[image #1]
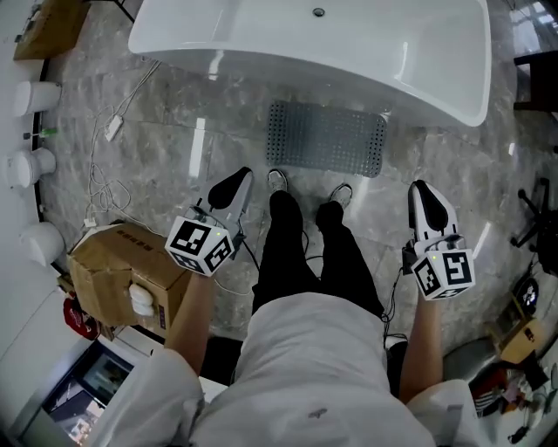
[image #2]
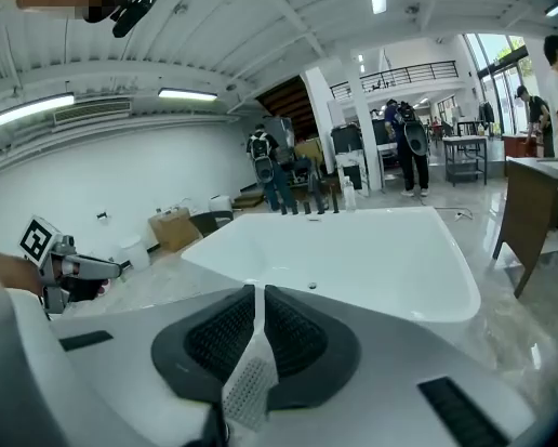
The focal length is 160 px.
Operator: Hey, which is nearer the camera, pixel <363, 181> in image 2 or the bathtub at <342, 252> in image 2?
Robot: the bathtub at <342, 252> in image 2
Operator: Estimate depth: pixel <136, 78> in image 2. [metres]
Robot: 1.27m
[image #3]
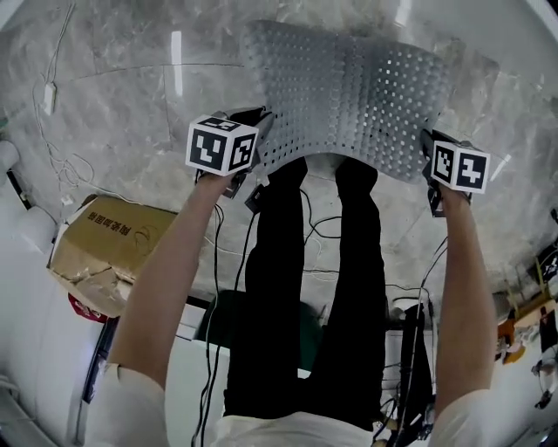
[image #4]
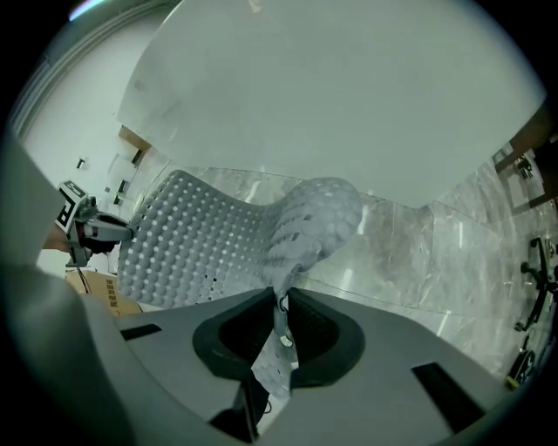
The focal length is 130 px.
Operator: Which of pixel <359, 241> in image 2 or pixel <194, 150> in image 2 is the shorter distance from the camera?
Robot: pixel <359, 241> in image 2
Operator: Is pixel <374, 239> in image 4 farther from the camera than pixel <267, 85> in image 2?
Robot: no
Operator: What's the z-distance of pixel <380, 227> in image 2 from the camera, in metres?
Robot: 0.90m
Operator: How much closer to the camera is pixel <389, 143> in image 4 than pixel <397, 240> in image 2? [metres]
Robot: 0.65m
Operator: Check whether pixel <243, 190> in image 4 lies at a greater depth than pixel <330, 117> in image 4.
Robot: yes
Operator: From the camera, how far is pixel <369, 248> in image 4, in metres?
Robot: 0.37m
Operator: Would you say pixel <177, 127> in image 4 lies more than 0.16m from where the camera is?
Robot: yes
